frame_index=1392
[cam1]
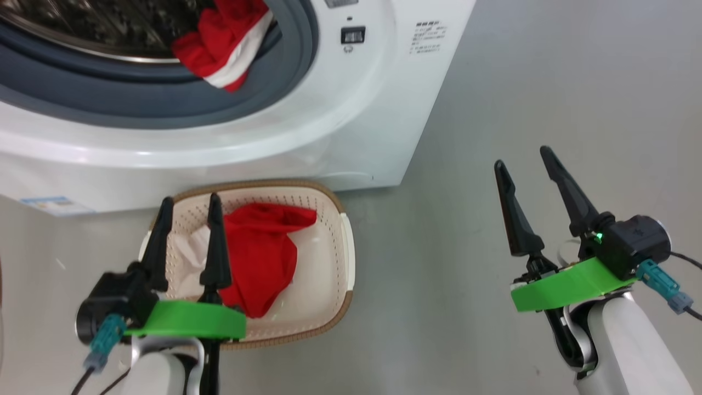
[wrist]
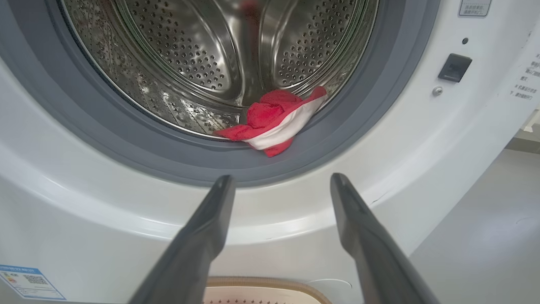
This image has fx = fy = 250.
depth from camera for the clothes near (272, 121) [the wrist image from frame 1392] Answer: approximately 297 mm
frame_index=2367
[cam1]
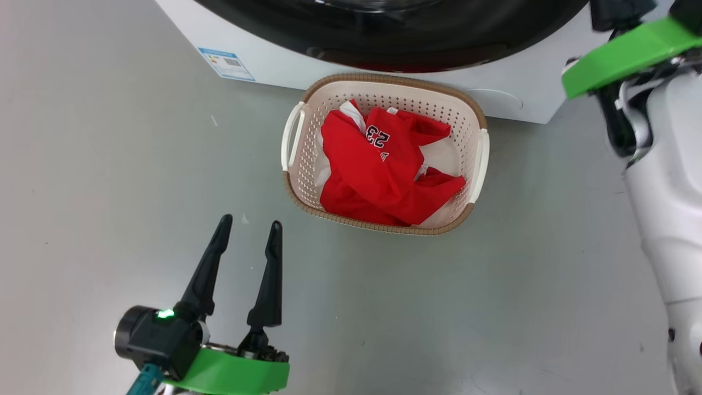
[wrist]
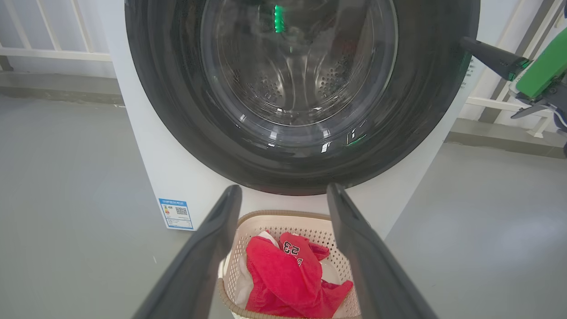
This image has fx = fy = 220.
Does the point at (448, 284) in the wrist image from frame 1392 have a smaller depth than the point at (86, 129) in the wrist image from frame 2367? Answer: yes
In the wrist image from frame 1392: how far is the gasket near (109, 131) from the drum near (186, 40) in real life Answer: approximately 367 mm
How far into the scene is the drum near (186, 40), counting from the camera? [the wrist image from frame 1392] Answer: approximately 532 mm
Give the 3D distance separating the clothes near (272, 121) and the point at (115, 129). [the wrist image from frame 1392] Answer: approximately 162 mm
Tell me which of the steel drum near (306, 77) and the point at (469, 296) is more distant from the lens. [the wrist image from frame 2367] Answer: the point at (469, 296)
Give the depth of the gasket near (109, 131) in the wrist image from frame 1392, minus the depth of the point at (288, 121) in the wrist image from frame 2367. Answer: -218 mm
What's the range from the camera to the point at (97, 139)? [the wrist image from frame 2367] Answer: approximately 975 mm
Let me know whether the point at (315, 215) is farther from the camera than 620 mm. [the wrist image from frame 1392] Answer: no
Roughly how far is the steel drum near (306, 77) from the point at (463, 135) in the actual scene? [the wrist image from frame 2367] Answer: approximately 1351 mm
